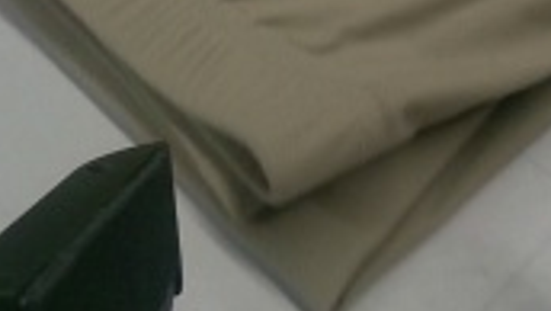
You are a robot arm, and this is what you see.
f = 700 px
nearest to cam (the spot at [126, 120]|the spot at [334, 286]) = spot at [334, 286]
depth of the spot at [414, 158] (centimeters) = 14.7
depth of the spot at [427, 17] (centimeters) = 15.7
the spot at [75, 46] minus the spot at [261, 242] depth (centimeters) = 4.2
the spot at [334, 286] to the spot at [126, 120] straight line (centimeters) = 7.1
